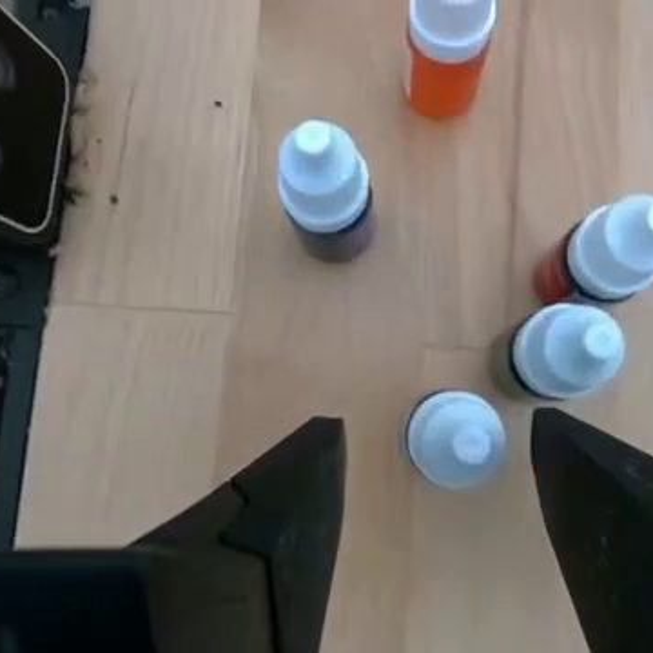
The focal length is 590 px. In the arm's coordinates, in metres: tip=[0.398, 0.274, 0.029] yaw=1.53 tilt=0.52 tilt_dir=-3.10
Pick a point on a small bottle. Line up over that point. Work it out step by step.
Small bottle: pixel (321, 175)
Where the gripper would land: (440, 429)
Error right in the picture ≈ -0.021 m
Error up in the picture ≈ 0.044 m
Picture right, in the arm's axes = (cos(yaw), sin(yaw)) = (cos(1.53), sin(1.53)) = (0.041, 0.999)
Picture up, in the arm's axes = (-sin(yaw), cos(yaw)) = (-0.999, 0.041)
Move = error right × picture right + error up × picture up = -0.021 × (0.041, 0.999) + 0.044 × (-0.999, 0.041) = (-0.045, -0.019) m
New position = tip + move = (0.398, 0.274) + (-0.045, -0.019) = (0.353, 0.255) m
Length of the move = √((-0.045)² + (-0.019)²) = 0.049 m
Lined up before moving (within 0.02 m)? 0.049 ≥ 0.02, so no
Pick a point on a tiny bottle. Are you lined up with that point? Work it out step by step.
Tiny bottle: pixel (555, 356)
Where the gripper would land: (440, 429)
Error right in the picture ≈ 0.019 m
Error up in the picture ≈ 0.013 m
Picture right, in the arm's axes = (cos(yaw), sin(yaw)) = (cos(1.53), sin(1.53)) = (0.041, 0.999)
Picture up, in the arm's axes = (-sin(yaw), cos(yaw)) = (-0.999, 0.041)
Move = error right × picture right + error up × picture up = 0.019 × (0.041, 0.999) + 0.013 × (-0.999, 0.041) = (-0.012, 0.020) m
New position = tip + move = (0.398, 0.274) + (-0.012, 0.020) = (0.386, 0.294) m
Length of the move = √((-0.012)² + 0.020²) = 0.023 m
Lined up (within 0.02 m)? 0.023 ≥ 0.02, so no
